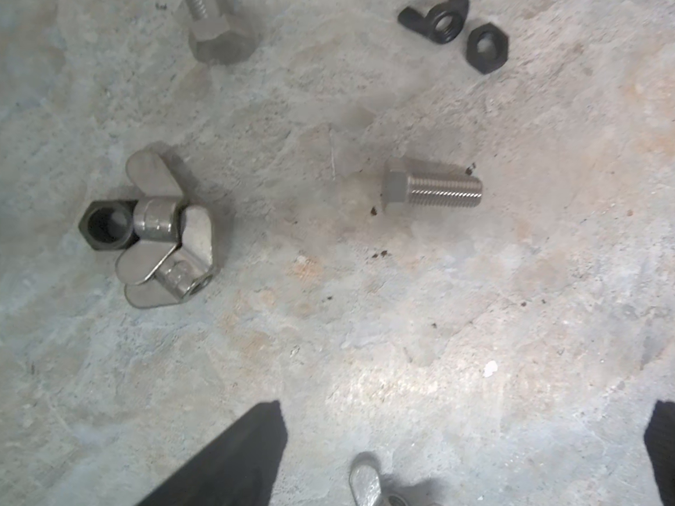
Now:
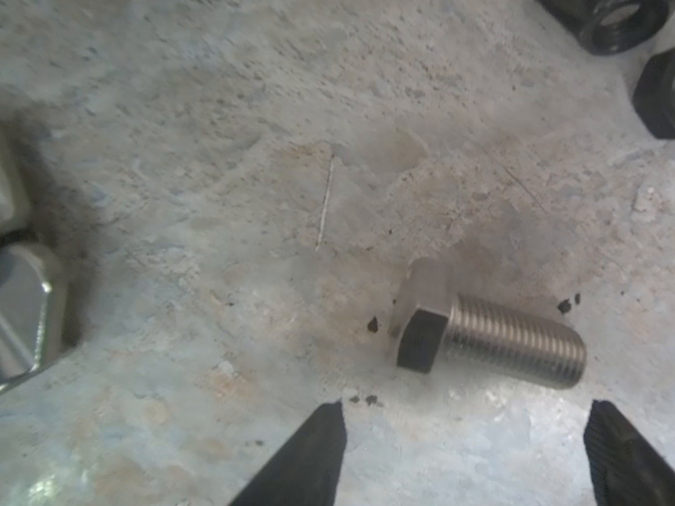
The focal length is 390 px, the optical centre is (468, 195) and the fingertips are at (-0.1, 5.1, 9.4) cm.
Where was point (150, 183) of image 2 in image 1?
[240, 170]
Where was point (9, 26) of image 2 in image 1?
[152, 112]
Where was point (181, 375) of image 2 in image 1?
[277, 271]
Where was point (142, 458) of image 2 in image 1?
[266, 328]
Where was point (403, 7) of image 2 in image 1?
[344, 49]
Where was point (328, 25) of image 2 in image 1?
[311, 67]
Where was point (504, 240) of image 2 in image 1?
[427, 146]
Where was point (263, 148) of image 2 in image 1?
[293, 135]
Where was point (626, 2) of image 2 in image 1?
[442, 16]
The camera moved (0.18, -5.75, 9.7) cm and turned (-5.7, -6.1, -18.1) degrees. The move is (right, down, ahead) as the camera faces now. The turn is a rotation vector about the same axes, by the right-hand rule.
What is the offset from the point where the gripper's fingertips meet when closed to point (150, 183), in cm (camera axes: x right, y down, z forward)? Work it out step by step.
In image 1: (240, 170)
Lens distortion: small
Without the rotation = (240, 170) rotated by (5.7, 6.1, 18.1) degrees = (312, 72)
Shift in x = 312 - 150 = 162 px
Pixels from centre = 312 - 468 = -156 px
Depth = (focal length · move right - pixels from centre · move ahead) / shift = (390 · 0.18 - (-156) · 9.7) / 162 = (70.2 - (-1513.2)) / 162 = 1583.4 / 162 = 9.8 cm
Right of the camera = (x - centre x) · depth / focal length = (150 - 468) · 9.8 / 390 = -8.0 cm
Down from the camera = (y - centre y) · depth / focal length = (183 - 195) · 9.8 / 390 = -0.3 cm
Offset = (right, down, depth) - fingertips = (-8.0, -0.3, 9.8) - (-0.1, 5.1, 9.4) = (-7.9, -5.4, 0.4) cm
Between the fingers? no
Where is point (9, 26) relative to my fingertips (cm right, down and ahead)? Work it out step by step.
In image 1: (152, 112)
Lens distortion: small
Without the rotation = (152, 112) rotated by (5.7, 6.1, 18.1) degrees = (250, -7)
Shift in x = 250 - 9 = 241 px
Pixels from centre = 250 - 468 = -218 px
Depth = (focal length · move right - pixels from centre · move ahead) / shift = (390 · 0.18 - (-218) · 9.7) / 241 = (70.2 - (-2114.6)) / 241 = 2184.8 / 241 = 9.1 cm
Right of the camera ≈ -10.8 cm
Down from the camera ≈ -3.7 cm
Offset = (right, down, depth) - fingertips = (-10.8, -3.7, 9.1) - (-0.1, 5.1, 9.4) = (-10.7, -8.8, -0.3) cm
Between the fingers? no
